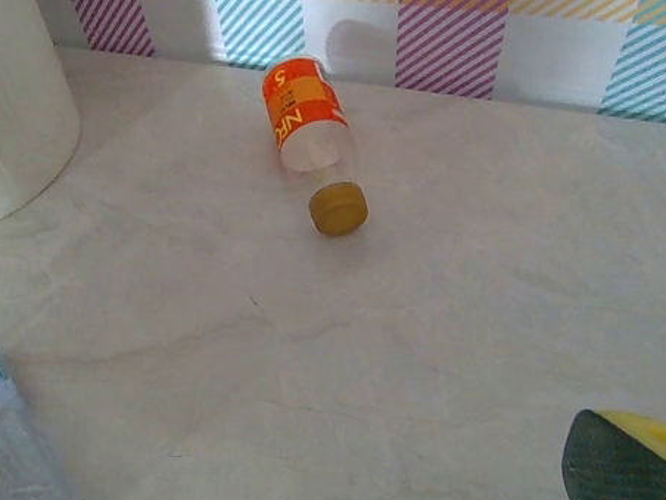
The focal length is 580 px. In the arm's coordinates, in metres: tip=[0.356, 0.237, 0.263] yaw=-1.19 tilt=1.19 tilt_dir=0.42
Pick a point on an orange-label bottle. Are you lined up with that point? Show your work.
Orange-label bottle: pixel (308, 136)
Spot straight below the gripper: below the image
Error right in the image ≈ 0.005 m
Error up in the image ≈ 0.306 m
Image right, in the arm's axes = (cos(yaw), sin(yaw)) = (cos(-1.19), sin(-1.19)) = (0.372, -0.928)
Image up, in the arm's axes = (-sin(yaw), cos(yaw)) = (0.928, 0.372)
Move = error right * image right + error up * image up = 0.005 * (0.372, -0.928) + 0.306 * (0.928, 0.372) = (0.286, 0.109) m
New position = tip + move = (0.356, 0.237) + (0.286, 0.109) = (0.642, 0.346) m
Distance to move = sqrt(0.286^2 + 0.109^2) = 0.306 m
Lined up (within 0.02 m)? 0.306 >= 0.02, so no
